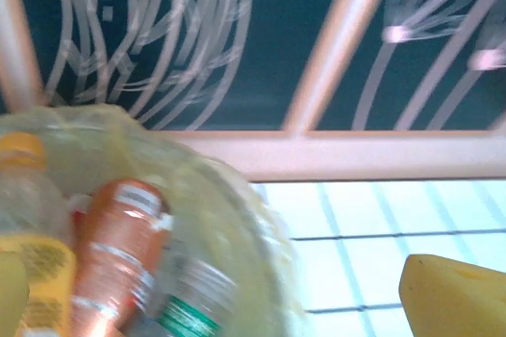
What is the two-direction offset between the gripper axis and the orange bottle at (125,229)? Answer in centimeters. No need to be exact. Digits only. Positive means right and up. -6, -9
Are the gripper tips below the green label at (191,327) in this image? no
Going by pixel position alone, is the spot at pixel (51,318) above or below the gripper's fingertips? below
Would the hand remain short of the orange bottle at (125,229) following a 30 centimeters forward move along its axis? no
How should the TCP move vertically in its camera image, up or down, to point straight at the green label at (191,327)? down
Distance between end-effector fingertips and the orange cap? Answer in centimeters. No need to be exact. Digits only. 20
